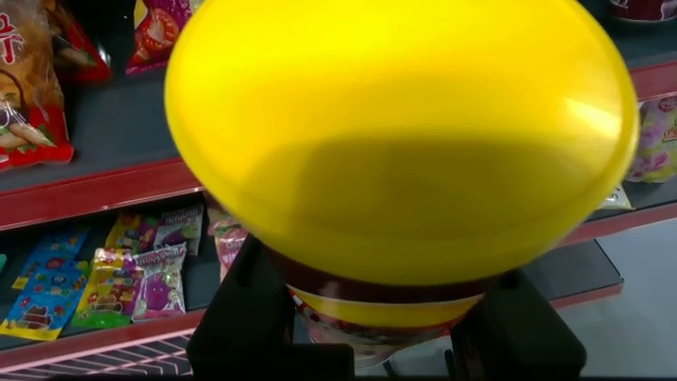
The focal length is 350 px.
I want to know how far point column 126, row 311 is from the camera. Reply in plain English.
Somewhere near 697 millimeters.
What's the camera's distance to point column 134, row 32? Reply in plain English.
Point column 134, row 32 sits about 424 millimeters away.
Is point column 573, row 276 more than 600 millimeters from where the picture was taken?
Yes
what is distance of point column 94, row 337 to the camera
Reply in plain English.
About 656 millimeters.
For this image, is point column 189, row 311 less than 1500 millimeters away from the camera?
Yes
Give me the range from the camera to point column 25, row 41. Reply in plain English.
Approximately 356 millimeters.
